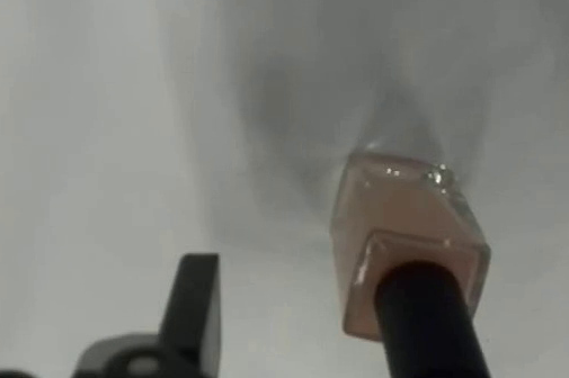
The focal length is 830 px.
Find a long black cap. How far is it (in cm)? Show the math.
Location: (437, 361)
Opposite edges: (387, 365), (479, 345)
Apparent size = √((479 − 387)² + (365 − 345)²) = 94 px
Physical size ≈ 1.6 cm
Depth = focal length × physical size ÷ apparent size = 830 × 1.6 ÷ 94 = 14.1 cm
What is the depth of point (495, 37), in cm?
19.6
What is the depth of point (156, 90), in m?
0.200
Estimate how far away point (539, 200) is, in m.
0.214
